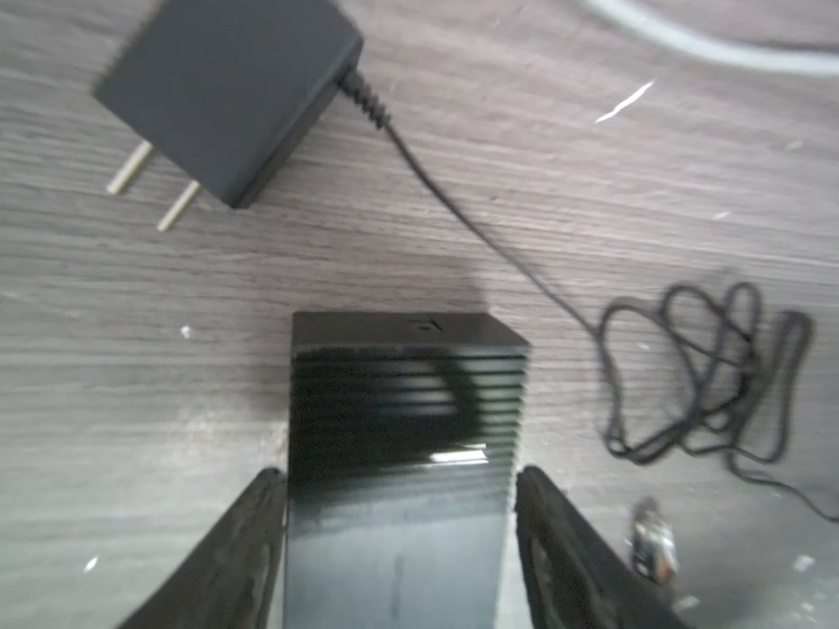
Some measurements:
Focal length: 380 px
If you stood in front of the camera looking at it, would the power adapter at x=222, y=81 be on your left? no
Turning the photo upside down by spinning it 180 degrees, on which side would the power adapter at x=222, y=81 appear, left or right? right
